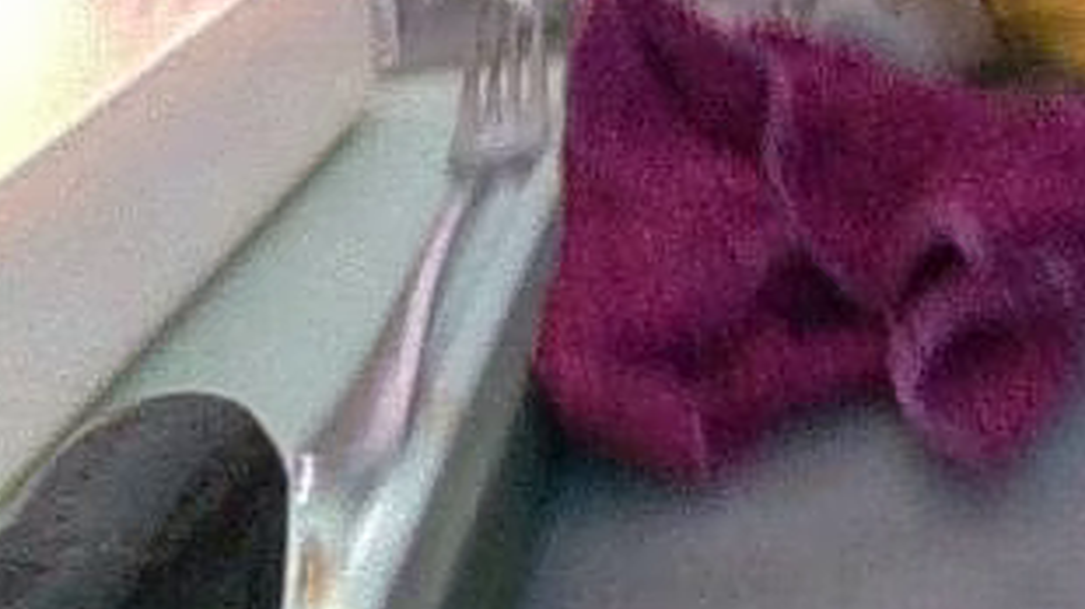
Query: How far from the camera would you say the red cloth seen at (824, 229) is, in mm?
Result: 265 mm
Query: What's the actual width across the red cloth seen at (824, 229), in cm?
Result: 10.4 cm
